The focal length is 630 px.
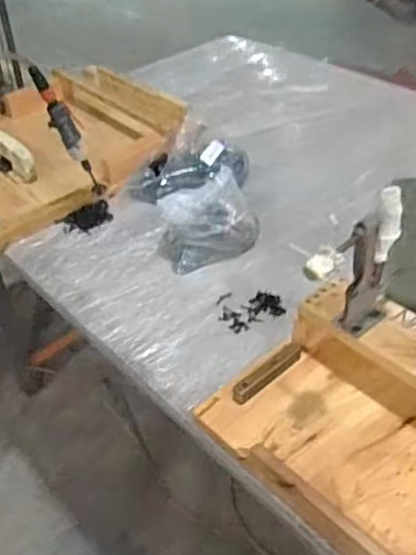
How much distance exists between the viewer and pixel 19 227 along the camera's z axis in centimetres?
136.1

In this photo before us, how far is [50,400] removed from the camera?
194.8 centimetres

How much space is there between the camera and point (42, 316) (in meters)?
2.05

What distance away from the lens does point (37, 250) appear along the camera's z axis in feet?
4.32

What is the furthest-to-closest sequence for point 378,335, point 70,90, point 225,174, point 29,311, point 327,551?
point 29,311
point 70,90
point 225,174
point 378,335
point 327,551

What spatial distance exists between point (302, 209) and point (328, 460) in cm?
63.2

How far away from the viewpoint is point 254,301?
1154 millimetres

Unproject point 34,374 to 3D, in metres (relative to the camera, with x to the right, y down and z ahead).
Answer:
(-0.550, 0.306, 1.985)

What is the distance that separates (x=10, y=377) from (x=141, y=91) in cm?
98.5

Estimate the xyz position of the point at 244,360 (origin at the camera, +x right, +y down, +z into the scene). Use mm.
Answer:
(59, 138, 1064)

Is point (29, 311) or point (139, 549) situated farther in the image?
point (29, 311)

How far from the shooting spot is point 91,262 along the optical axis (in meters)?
1.28

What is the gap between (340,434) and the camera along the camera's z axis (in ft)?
2.96

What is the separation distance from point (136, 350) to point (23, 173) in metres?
0.63

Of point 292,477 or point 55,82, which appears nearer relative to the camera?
point 292,477

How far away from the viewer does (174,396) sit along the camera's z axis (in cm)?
101.4

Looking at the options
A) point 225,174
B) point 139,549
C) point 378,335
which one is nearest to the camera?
point 378,335

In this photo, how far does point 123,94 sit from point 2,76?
1.08m

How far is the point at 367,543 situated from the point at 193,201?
71.4 centimetres

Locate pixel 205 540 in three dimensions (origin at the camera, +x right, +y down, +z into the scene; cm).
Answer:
(-0.9, 65.7, 159.3)

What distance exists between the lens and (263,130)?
1.68m

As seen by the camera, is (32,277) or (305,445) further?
(32,277)

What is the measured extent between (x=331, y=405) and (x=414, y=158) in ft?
2.55
